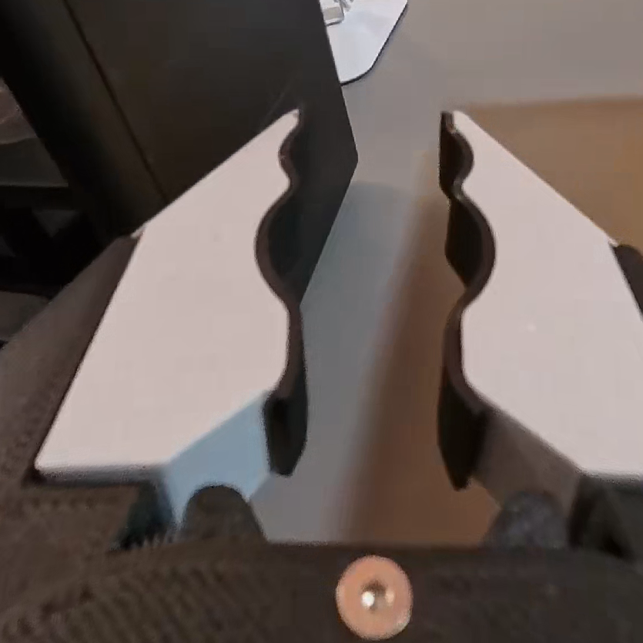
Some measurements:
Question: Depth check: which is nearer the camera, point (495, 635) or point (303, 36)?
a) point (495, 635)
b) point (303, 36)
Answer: a)

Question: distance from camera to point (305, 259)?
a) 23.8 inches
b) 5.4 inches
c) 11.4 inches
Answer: c)

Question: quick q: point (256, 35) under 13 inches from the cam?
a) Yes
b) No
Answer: a)

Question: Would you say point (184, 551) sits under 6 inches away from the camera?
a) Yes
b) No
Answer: a)

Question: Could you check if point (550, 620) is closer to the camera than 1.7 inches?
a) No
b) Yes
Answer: a)

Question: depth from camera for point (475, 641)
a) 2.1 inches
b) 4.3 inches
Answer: a)

